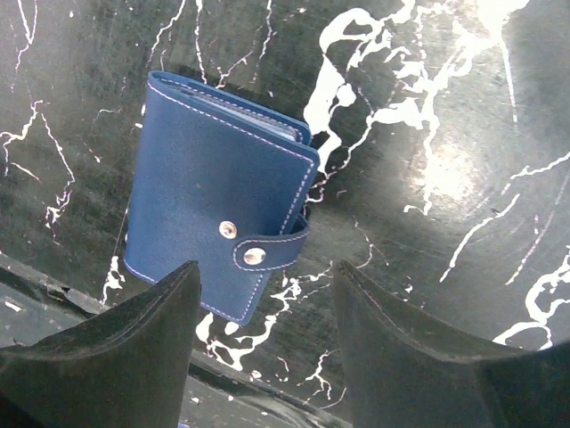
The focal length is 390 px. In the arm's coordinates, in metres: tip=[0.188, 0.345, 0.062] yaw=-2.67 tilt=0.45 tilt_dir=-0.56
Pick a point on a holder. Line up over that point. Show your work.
Holder: pixel (217, 201)
Where the gripper would land: (260, 242)
Error right in the picture: about -0.022 m
Error up in the picture: about 0.011 m
Picture right, in the arm's axes = (cos(yaw), sin(yaw)) = (cos(-2.67), sin(-2.67)) = (-0.891, -0.454)
Picture up, in the arm's axes = (-sin(yaw), cos(yaw)) = (0.454, -0.891)
Move = error right * picture right + error up * picture up = -0.022 * (-0.891, -0.454) + 0.011 * (0.454, -0.891) = (0.025, 0.000) m
Goal = tip + move = (0.188, 0.345) + (0.025, 0.000) = (0.213, 0.345) m
Length of the move = sqrt(0.025^2 + 0.000^2) = 0.025 m
Lined up before moving (within 0.02 m)? 0.025 >= 0.02, so no
